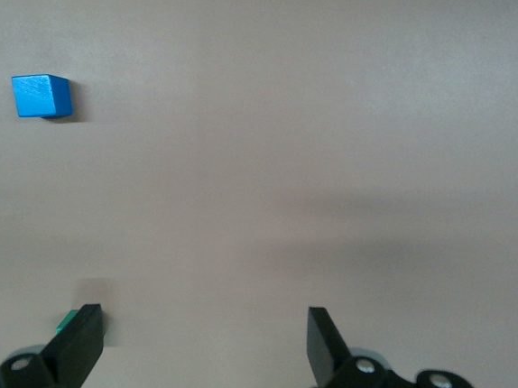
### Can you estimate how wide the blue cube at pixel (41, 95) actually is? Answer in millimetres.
The blue cube at pixel (41, 95): about 66 millimetres.

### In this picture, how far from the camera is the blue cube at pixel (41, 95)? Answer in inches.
Around 16.9 inches.

